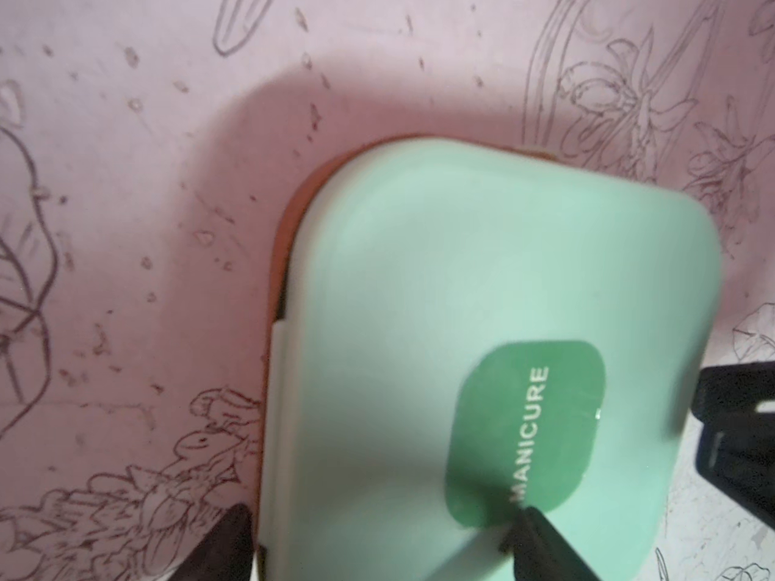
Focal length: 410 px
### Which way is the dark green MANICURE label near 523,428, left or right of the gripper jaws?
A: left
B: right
B

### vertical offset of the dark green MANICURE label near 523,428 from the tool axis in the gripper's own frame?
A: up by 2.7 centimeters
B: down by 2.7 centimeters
A

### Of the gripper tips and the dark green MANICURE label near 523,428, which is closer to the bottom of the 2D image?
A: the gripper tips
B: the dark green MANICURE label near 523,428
A

